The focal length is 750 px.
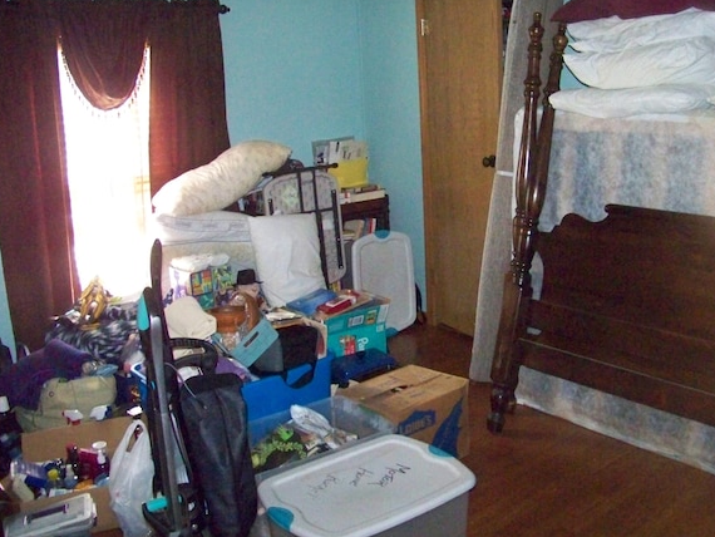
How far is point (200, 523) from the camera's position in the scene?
2124 mm

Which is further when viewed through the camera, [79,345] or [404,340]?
[404,340]

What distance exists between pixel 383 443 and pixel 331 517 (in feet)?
1.24

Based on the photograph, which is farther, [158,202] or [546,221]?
[158,202]

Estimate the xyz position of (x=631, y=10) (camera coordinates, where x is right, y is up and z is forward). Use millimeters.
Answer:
(950, 893, 2588)

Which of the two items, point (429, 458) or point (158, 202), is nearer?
point (429, 458)

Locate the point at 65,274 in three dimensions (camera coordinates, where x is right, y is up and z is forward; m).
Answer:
(-1.43, -0.03, 3.71)

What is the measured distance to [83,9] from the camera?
141 inches

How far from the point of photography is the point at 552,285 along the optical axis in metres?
2.95

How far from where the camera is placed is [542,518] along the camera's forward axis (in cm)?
246

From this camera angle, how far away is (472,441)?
3.01 m

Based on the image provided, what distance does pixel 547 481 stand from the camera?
2.68 m

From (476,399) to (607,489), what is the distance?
86 centimetres

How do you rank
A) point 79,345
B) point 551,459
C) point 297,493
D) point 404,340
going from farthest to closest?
1. point 404,340
2. point 79,345
3. point 551,459
4. point 297,493

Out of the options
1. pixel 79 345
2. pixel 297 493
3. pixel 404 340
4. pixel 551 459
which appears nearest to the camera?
pixel 297 493

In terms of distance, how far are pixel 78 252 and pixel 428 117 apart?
1.98m

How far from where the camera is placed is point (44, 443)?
2749 millimetres

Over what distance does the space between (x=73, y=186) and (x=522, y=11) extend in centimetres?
229

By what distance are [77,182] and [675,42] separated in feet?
9.14

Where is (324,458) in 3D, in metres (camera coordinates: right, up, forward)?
(-0.10, -0.57, 2.23)

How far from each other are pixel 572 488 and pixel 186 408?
4.56ft

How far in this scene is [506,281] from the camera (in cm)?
302

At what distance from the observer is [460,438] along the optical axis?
2.88 meters
